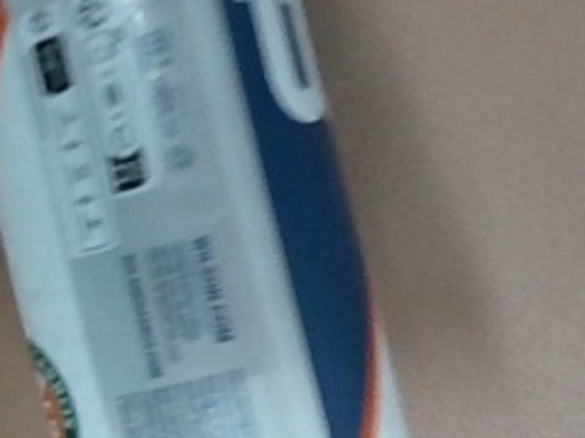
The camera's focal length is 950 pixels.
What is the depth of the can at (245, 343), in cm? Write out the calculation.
Physical size ~ 6.2 cm
Edge pixels: (43, 394), (371, 313)
Size in the image = sqrt((371 - 43)**2 + (394 - 313)**2) = 338 px
Distance from the camera = focal length * physical size / size in the image = 950 * 6.2 / 338 = 17.4 cm
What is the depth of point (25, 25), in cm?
16.6
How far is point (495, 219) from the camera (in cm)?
24.6
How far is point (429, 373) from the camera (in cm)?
24.5
